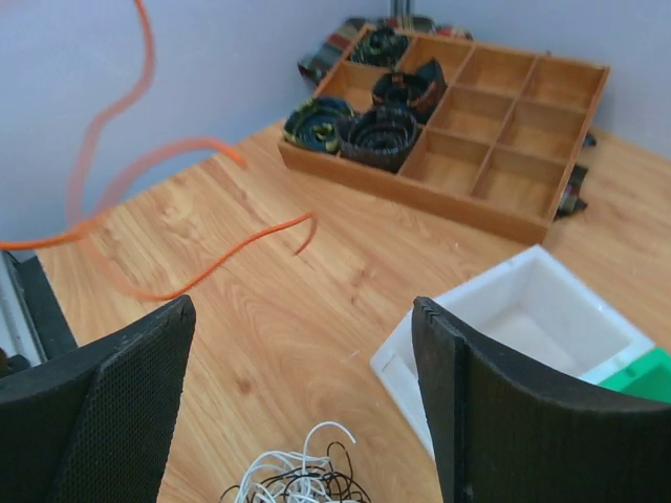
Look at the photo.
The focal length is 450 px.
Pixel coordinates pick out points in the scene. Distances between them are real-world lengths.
The vector from point column 617, row 438 to point column 355, row 322 has a length of 41.9 centimeters.
In camera coordinates, point column 617, row 438 has a depth of 4.9 centimeters.
From the viewpoint of this photo, point column 611, row 333 is 36.2 centimeters away.
The vector from point column 511, row 432 to point column 611, row 333 has a length of 34.7 centimeters.
The distance from point column 244, row 467 to point column 71, row 172 is 45.9 centimeters.
Along the optical axis, point column 355, row 322 is offset behind point column 244, row 467 by 8.5 centimeters.
The distance from the camera to point column 409, row 202 is 55.7 centimeters.
Of point column 71, row 172 and point column 511, row 432, the lower depth value goes to point column 511, row 432.
